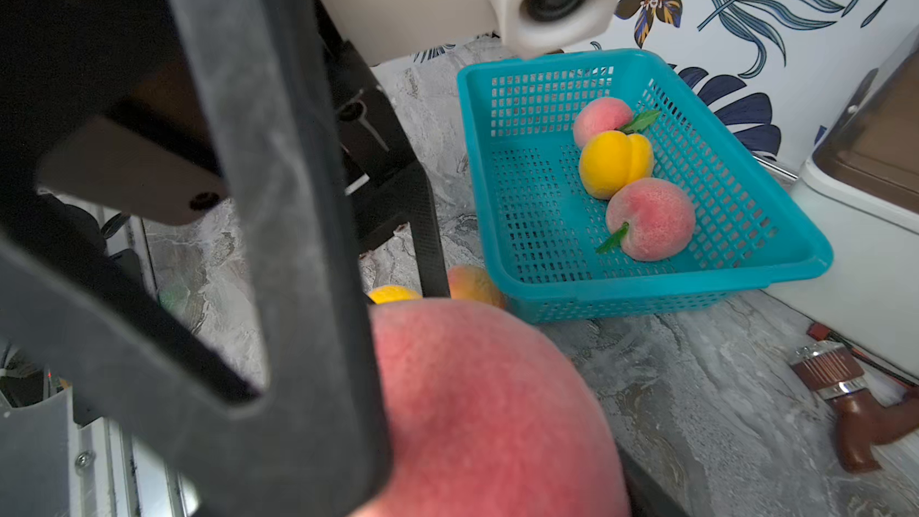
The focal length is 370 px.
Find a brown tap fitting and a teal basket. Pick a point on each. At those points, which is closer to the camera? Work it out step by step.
Brown tap fitting: at (871, 424), depth ≈ 27.7 cm
Teal basket: at (758, 243), depth ≈ 32.2 cm
Compare the depths: 27.7 < 32.2
Closer to the camera: brown tap fitting
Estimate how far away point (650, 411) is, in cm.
31.3
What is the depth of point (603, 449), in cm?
7.3
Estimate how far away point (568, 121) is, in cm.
53.4
